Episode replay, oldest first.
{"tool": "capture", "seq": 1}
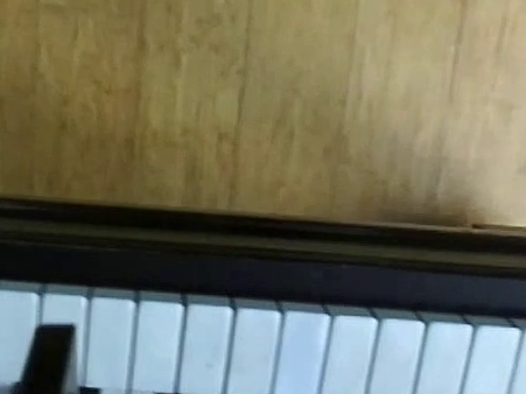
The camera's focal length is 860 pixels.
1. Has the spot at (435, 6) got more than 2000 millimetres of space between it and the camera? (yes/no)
no
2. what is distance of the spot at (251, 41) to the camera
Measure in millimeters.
1129
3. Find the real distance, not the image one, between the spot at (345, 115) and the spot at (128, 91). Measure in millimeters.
289
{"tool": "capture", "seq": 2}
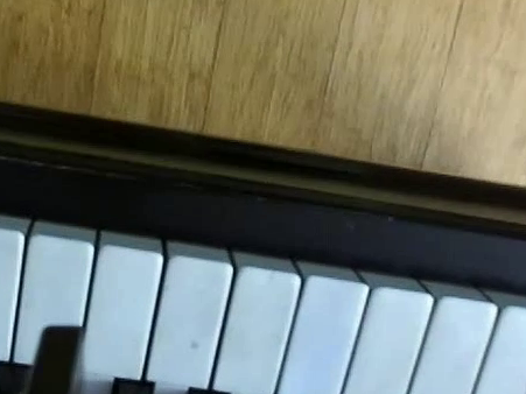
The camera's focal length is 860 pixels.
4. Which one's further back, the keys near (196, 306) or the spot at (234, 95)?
spot at (234, 95)
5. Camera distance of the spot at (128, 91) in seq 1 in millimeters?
1123
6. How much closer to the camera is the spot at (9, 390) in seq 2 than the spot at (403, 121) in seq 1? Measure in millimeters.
891
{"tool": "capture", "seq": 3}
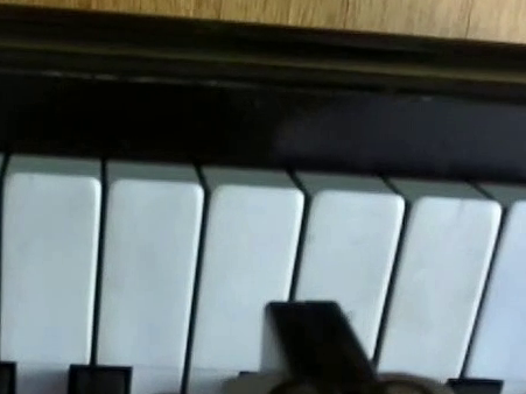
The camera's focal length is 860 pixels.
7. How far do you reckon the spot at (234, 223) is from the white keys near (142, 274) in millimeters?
25
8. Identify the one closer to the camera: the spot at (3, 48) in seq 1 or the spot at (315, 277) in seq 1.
spot at (315, 277) in seq 1
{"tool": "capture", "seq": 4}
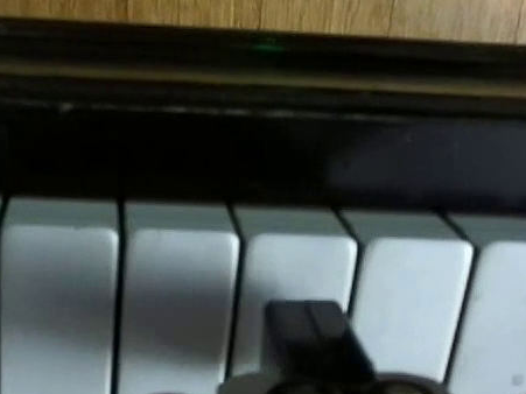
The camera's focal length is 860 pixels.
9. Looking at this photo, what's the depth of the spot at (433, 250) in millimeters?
175
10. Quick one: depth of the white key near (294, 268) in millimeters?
171
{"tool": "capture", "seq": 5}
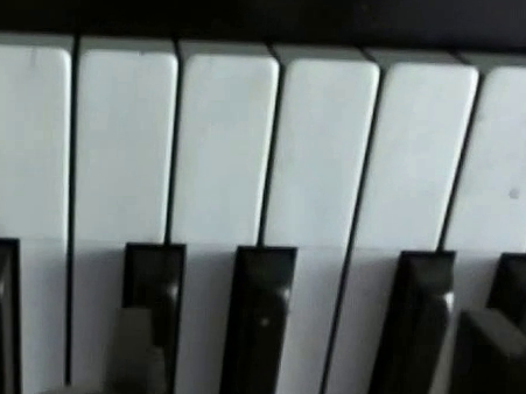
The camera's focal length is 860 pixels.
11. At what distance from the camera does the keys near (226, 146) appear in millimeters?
207
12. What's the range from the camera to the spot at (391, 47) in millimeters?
226
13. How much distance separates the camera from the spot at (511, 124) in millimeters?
217
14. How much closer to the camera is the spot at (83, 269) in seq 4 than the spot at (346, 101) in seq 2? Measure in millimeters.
891
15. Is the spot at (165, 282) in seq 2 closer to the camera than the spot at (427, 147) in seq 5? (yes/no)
no
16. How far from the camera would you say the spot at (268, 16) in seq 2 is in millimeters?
1014
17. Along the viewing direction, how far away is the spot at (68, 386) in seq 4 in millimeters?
170
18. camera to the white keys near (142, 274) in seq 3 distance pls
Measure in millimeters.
199
